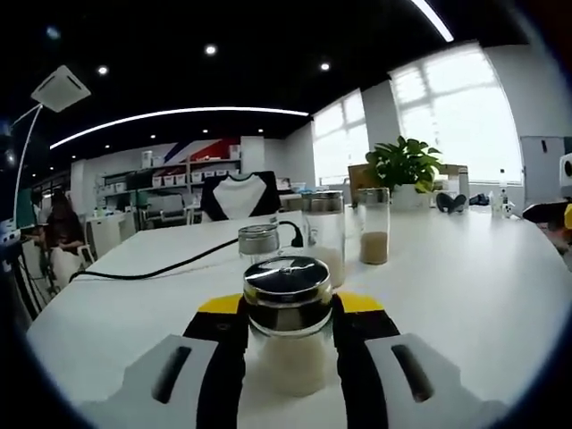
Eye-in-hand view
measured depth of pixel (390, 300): 177 mm
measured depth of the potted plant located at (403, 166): 739 mm
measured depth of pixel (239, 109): 3170 mm
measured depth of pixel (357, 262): 301 mm
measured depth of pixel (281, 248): 410 mm
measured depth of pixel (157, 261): 325 mm
